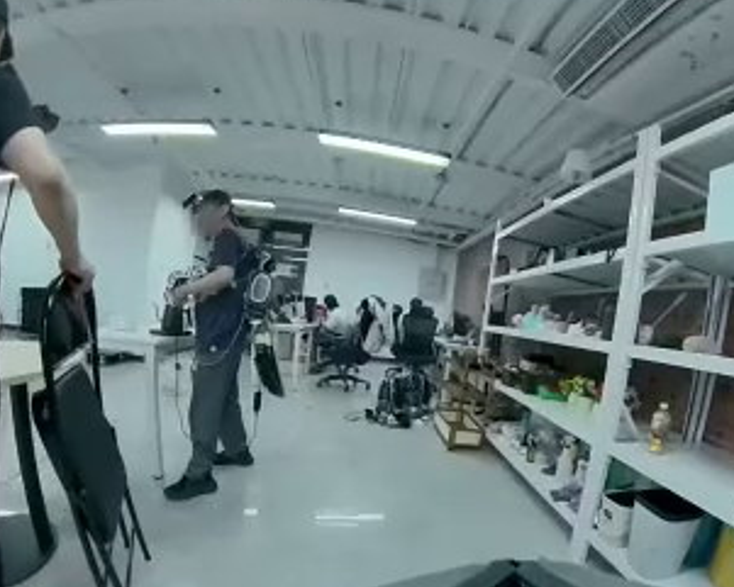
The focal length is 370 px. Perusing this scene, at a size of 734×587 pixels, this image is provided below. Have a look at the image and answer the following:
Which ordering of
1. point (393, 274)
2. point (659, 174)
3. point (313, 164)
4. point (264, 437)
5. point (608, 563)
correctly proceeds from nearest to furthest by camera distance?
point (608, 563), point (659, 174), point (264, 437), point (313, 164), point (393, 274)

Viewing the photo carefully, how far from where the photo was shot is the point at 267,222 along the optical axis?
6519mm

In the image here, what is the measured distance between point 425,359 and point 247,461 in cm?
333.5

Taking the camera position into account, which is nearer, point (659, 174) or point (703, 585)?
point (703, 585)

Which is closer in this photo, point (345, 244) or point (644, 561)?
point (644, 561)

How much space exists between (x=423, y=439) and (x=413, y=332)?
2553 mm

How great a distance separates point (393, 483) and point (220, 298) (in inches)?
54.77

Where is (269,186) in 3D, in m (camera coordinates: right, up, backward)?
(-1.545, 1.671, -6.169)

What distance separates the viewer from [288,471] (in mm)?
2156

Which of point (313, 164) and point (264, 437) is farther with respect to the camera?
point (313, 164)

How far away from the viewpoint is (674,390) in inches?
56.32

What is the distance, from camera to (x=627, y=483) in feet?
4.724

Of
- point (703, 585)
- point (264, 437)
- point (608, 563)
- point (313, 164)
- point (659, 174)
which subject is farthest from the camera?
point (313, 164)

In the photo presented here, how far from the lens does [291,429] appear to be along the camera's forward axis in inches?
116.11

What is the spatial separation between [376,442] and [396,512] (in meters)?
1.112

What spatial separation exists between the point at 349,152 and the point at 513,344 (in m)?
2.997

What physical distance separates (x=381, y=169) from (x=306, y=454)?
12.481 ft

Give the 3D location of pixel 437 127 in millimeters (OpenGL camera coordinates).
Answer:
(609, 1663, -3653)

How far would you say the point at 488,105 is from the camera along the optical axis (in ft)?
10.140

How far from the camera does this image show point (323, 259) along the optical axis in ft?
20.397

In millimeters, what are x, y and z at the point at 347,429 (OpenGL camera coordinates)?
(-208, -1128, -3067)

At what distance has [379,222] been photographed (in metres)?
6.184

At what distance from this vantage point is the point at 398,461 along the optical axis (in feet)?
7.838
